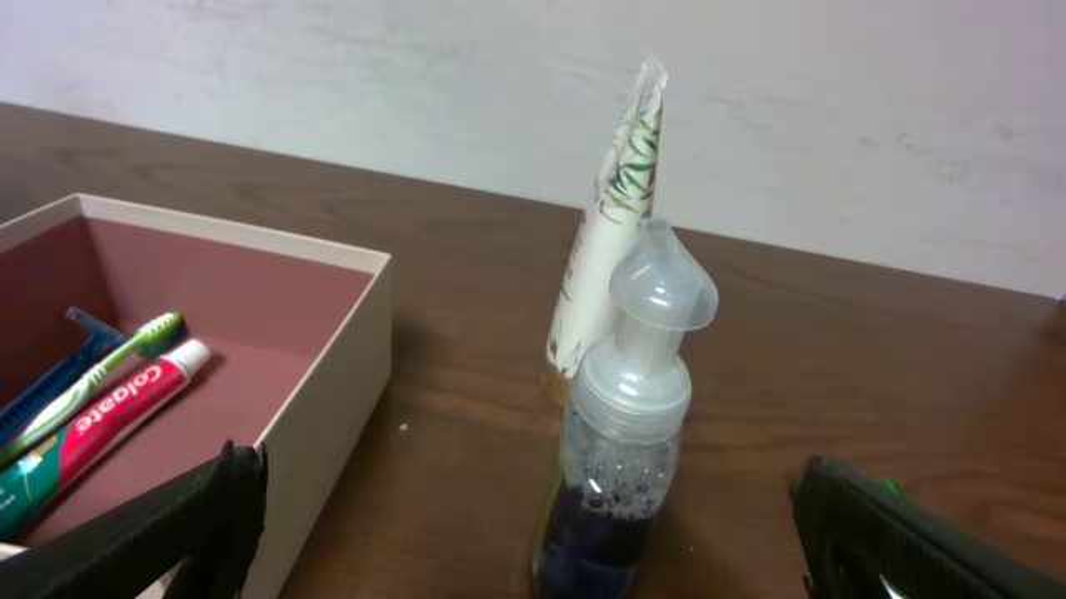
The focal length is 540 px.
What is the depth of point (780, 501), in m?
0.308
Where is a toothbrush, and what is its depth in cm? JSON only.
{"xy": [154, 338], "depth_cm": 30.8}
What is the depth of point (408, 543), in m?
0.258
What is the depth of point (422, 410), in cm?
32.8
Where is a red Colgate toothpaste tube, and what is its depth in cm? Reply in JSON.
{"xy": [69, 451], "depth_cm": 24.8}
